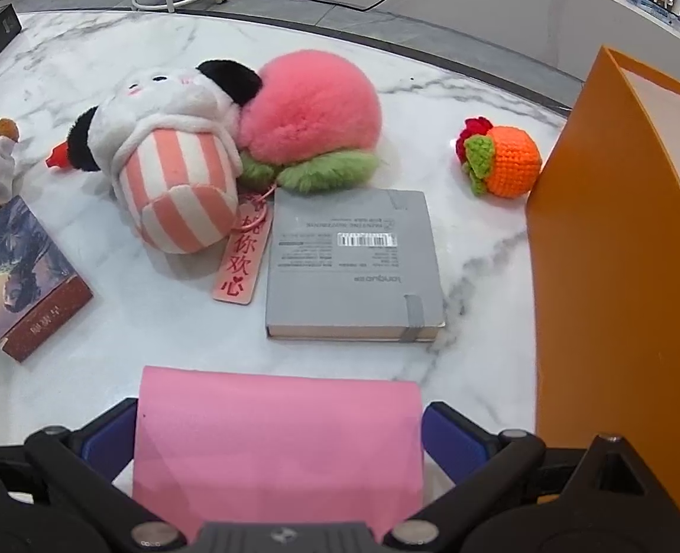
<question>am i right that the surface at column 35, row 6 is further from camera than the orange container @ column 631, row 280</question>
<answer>Yes.</answer>
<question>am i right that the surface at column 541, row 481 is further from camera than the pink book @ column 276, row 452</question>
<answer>No.</answer>
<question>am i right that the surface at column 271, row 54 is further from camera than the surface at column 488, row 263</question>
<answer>Yes.</answer>
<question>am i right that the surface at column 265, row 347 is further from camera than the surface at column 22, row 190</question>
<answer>No.</answer>
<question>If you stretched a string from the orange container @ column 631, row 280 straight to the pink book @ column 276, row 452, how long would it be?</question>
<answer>Around 129 millimetres.</answer>
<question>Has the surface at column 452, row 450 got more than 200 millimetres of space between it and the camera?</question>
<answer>No.</answer>
